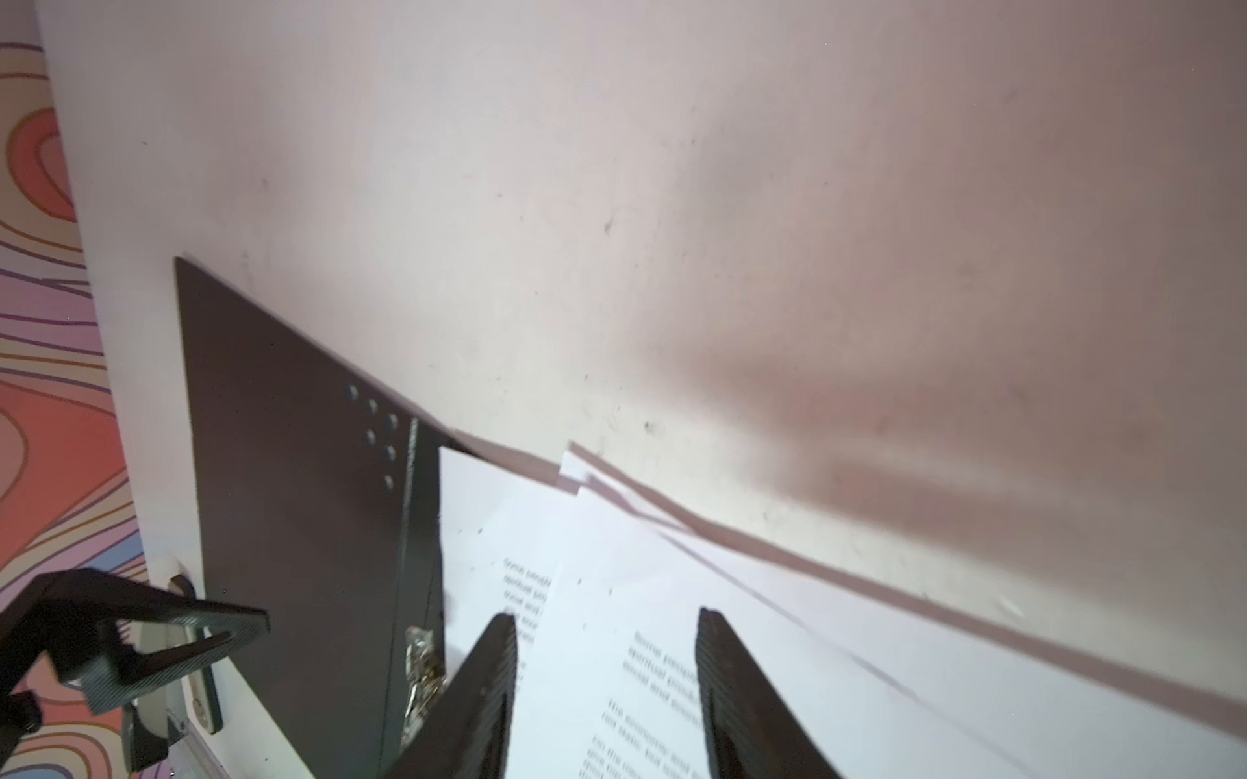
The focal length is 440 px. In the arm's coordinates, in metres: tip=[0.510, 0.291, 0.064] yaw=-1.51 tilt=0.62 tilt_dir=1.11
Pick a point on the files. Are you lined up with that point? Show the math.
Files: at (674, 560)
Going straight down, the gripper lands at: (673, 545)
Offset right in the image ≈ 0.001 m
Offset up in the image ≈ -0.005 m
Image right, in the arm's axes = (cos(yaw), sin(yaw)) = (cos(-1.51), sin(-1.51)) = (0.061, -0.998)
Image up, in the arm's axes = (-sin(yaw), cos(yaw)) = (0.998, 0.061)
Move = offset right × image right + offset up × image up = 0.001 × (0.061, -0.998) + (-0.005) × (0.998, 0.061) = (-0.005, -0.001) m
Target = tip + move = (0.510, 0.291) + (-0.005, -0.001) = (0.505, 0.290) m
Distance to move = √((-0.005)² + (-0.001)²) = 0.005 m
Lined up (within 0.02 m)? 0.005 < 0.02, so yes
